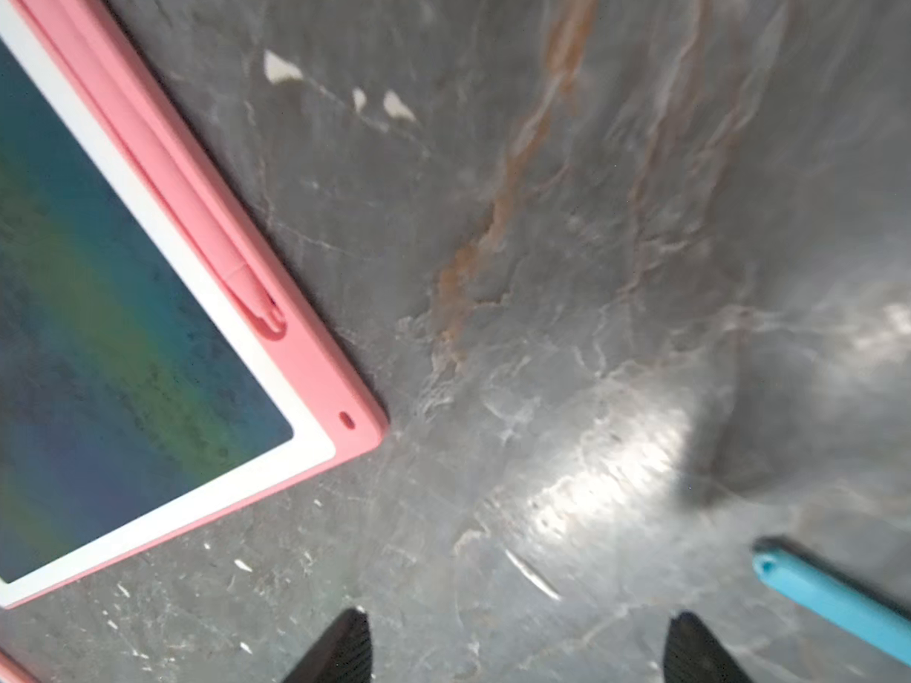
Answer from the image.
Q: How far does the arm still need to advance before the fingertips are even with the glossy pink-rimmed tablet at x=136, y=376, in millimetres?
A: 60 millimetres
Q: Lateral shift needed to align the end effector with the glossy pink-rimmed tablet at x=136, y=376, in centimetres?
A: Left: 11.3 centimetres
